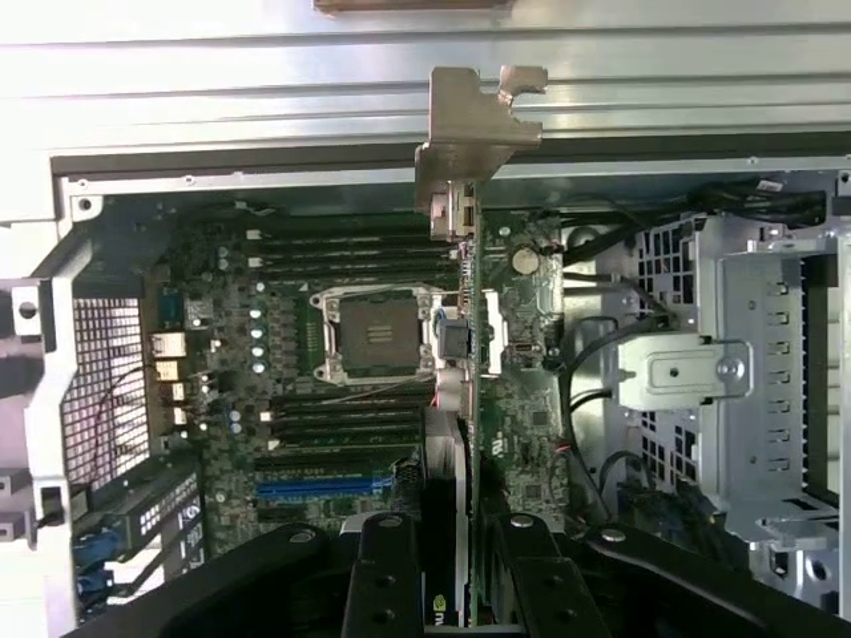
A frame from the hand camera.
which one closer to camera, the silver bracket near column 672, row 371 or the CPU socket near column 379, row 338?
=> The silver bracket.
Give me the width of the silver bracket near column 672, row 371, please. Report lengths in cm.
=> 4.9 cm.
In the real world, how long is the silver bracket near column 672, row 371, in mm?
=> 83 mm.
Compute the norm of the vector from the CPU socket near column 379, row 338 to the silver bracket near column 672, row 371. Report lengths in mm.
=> 205 mm.
